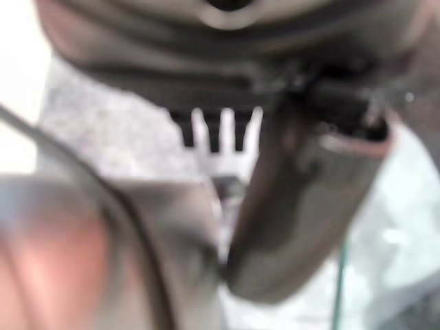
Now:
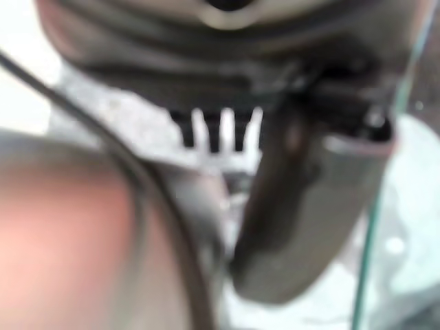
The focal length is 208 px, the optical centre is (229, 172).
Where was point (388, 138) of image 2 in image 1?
on the gripper
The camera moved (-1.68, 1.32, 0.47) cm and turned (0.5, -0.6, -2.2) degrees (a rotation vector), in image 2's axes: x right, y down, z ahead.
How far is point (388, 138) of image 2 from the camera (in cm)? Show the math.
In image 1: it moves with the camera, so can't triangulate
Depth ~ 5.2 cm
